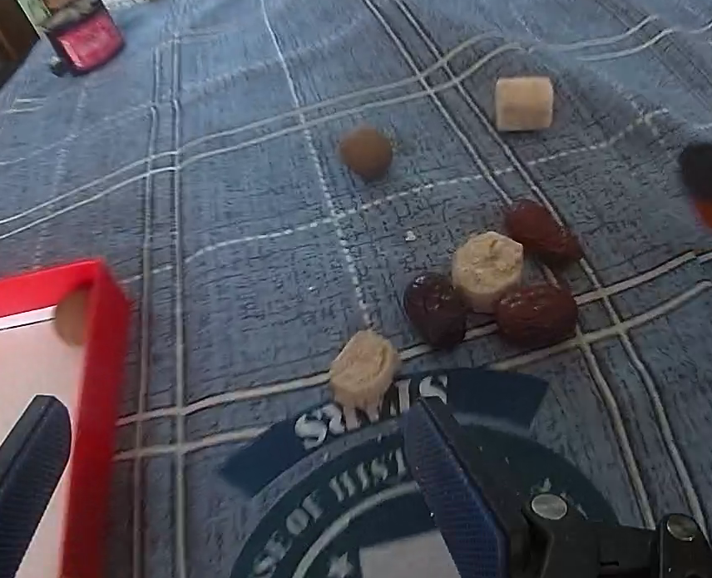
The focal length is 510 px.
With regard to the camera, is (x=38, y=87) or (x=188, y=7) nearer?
(x=38, y=87)

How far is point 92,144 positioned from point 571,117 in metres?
0.281

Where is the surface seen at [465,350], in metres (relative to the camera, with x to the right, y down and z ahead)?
(0.037, 0.020, 0.168)

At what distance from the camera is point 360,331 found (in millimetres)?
178

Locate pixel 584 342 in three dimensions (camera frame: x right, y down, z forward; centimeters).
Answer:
(7.8, 1.8, 16.1)

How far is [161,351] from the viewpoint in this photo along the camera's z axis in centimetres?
18.6

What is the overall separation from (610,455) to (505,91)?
15.5cm

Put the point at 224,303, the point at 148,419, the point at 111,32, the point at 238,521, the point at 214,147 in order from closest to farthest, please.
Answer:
the point at 238,521 < the point at 148,419 < the point at 224,303 < the point at 214,147 < the point at 111,32

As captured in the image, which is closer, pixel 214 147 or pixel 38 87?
pixel 214 147

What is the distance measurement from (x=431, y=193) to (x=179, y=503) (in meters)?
0.151

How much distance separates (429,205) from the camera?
0.205 metres

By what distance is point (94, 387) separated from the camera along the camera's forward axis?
0.506 feet

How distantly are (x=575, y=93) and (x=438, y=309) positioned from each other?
5.50 inches

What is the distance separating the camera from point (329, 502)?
0.144 meters

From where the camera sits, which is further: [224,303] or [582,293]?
[224,303]

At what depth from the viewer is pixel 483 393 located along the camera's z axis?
158 millimetres

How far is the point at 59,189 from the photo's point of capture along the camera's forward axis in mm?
267

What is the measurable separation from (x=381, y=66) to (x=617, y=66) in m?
0.139

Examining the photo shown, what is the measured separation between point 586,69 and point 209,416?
232 mm

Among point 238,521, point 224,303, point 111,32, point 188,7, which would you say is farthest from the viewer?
point 188,7

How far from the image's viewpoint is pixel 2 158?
0.303 metres

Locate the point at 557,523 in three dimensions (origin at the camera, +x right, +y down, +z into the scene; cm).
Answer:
(3.5, 3.8, 7.5)

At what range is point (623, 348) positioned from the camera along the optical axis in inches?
6.17
